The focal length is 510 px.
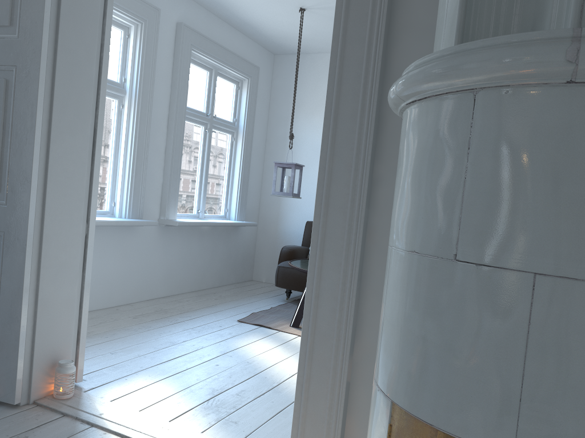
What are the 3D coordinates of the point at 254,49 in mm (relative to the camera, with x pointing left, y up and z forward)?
(435, 2054, 5804)

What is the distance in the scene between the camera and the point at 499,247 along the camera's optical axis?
0.87m

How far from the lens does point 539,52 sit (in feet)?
2.65

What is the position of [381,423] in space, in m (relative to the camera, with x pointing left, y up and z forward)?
(-0.19, -0.42, 1.10)

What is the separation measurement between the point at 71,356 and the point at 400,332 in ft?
6.51

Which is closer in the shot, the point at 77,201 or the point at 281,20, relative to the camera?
the point at 77,201

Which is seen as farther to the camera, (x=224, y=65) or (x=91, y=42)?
(x=224, y=65)

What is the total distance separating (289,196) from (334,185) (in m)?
3.02

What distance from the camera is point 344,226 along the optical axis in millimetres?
1598

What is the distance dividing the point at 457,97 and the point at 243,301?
423 centimetres

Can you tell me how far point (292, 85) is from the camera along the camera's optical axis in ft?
20.1

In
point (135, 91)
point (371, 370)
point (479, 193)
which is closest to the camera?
point (479, 193)

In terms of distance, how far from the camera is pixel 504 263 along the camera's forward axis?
2.85ft

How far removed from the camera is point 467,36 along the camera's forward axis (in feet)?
3.44

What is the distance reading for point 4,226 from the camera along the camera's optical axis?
86.7 inches

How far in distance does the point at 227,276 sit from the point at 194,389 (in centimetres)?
322

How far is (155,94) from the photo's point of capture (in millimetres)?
4423

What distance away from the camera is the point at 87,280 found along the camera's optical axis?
8.21 ft

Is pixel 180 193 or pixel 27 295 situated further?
pixel 180 193

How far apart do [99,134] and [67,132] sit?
0.19m

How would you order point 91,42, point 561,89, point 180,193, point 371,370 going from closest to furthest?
point 561,89
point 371,370
point 91,42
point 180,193

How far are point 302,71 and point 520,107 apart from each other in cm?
548

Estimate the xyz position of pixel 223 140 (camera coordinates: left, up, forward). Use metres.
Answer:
(0.77, 0.97, 5.58)
